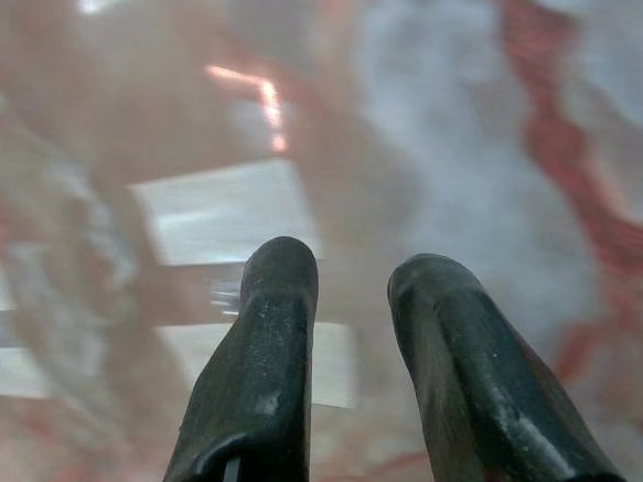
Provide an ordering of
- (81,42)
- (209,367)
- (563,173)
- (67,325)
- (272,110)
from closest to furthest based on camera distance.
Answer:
(209,367) < (563,173) < (272,110) < (81,42) < (67,325)

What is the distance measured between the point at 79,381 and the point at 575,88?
0.867 ft

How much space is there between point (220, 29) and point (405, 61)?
64 mm

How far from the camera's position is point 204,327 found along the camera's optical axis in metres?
0.19

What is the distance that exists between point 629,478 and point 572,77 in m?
0.12

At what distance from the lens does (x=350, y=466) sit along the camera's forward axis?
0.576 feet

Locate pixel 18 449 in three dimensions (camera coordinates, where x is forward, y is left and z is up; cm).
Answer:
(30.3, 20.6, -14.2)

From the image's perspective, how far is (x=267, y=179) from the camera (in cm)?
15.4

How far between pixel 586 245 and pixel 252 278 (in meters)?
0.09

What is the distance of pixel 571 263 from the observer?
123 millimetres

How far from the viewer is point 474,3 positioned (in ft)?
0.38

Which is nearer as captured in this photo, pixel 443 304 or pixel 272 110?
pixel 443 304

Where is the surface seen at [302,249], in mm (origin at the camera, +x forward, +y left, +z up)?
(110, 4, -2)

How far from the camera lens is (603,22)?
0.10 meters

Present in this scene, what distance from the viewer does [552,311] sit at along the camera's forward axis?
5.06 inches

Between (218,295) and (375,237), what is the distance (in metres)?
0.07

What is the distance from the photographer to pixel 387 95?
130 millimetres

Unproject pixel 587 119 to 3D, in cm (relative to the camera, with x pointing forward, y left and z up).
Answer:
(11.2, -6.8, 3.1)

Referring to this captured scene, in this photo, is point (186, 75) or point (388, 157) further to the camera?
point (186, 75)

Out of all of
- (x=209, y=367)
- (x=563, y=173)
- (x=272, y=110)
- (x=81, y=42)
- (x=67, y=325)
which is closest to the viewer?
(x=209, y=367)

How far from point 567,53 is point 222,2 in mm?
103

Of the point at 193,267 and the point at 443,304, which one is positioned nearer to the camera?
the point at 443,304

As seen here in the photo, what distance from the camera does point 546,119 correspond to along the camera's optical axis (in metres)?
0.12
